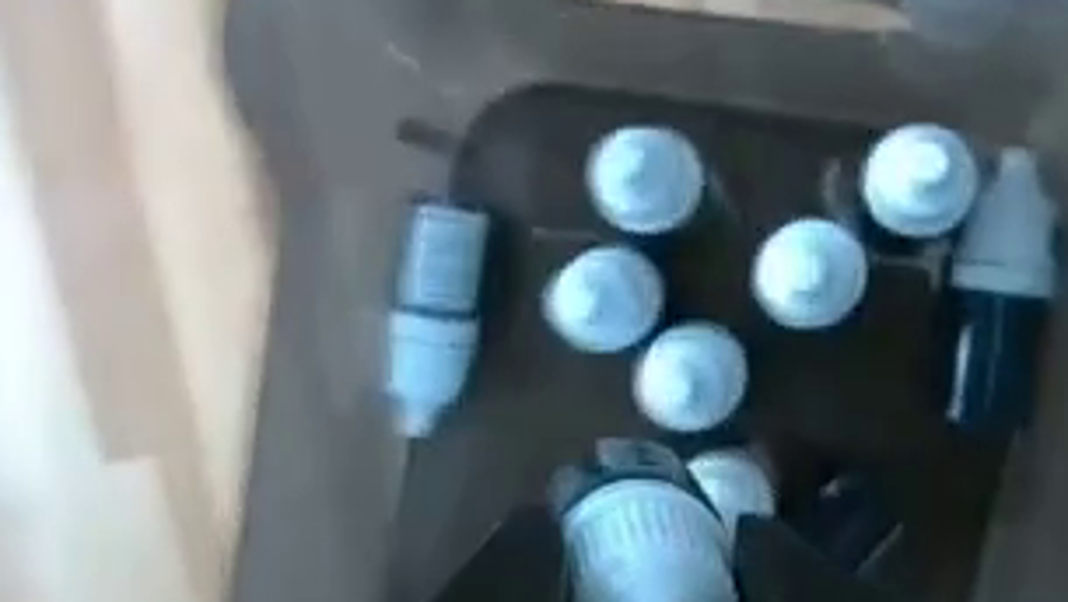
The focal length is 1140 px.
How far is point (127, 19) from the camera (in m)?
0.264
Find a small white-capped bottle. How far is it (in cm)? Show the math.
Pixel: (642, 173)
Edge pixels: (586, 180), (705, 180)
Apparent size = 705 - 586 = 119 px
True size ≈ 2.3 cm
Depth = focal length · true size / apparent size = 1140 · 2.3 / 119 = 22.0 cm
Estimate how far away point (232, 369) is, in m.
0.262
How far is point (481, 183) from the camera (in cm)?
24.3
